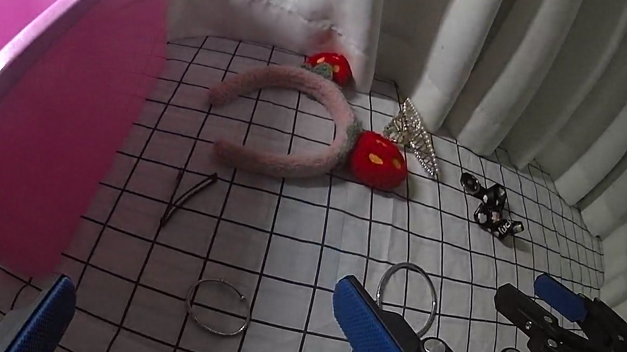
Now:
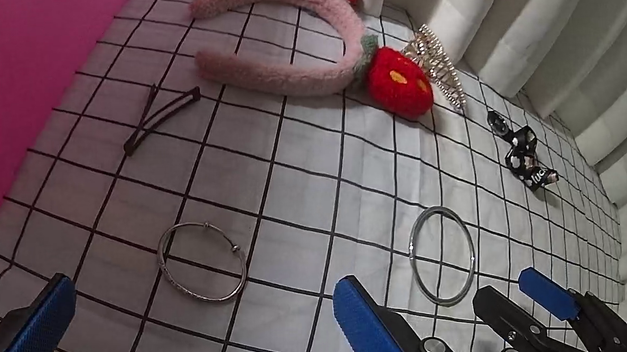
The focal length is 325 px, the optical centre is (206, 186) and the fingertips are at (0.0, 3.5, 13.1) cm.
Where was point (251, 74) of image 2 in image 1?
[257, 162]
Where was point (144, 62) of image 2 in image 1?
[172, 146]
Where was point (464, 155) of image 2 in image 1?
[433, 216]
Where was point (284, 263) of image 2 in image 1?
[279, 308]
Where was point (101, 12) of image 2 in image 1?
[134, 96]
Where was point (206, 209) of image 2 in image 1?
[221, 269]
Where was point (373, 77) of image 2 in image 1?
[354, 160]
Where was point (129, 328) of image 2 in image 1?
out of view
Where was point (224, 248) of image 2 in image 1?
[235, 298]
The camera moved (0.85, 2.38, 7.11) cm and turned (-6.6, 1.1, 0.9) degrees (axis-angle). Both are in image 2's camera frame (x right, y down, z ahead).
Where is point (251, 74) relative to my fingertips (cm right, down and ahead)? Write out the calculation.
Match in image 1: (257, 162)
Lens distortion: too large to triangulate
Depth ≈ 21.9 cm
Right of the camera ≈ 3.1 cm
Down from the camera ≈ -8.0 cm
From the fingertips = (right, down, depth) - fingertips = (3.1, -8.0, 21.9) - (0.0, 3.5, 13.1) = (3.1, -11.5, 8.8) cm
Would the fingertips close on that exact spot? no
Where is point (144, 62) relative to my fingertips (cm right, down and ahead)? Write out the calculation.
Match in image 1: (172, 146)
Lens distortion: too large to triangulate
Depth ≈ 24.8 cm
Right of the camera ≈ -5.0 cm
Down from the camera ≈ -10.1 cm
From the fingertips = (right, down, depth) - fingertips = (-5.0, -10.1, 24.8) - (0.0, 3.5, 13.1) = (-5.0, -13.6, 11.7) cm
Would the fingertips close on that exact spot? no
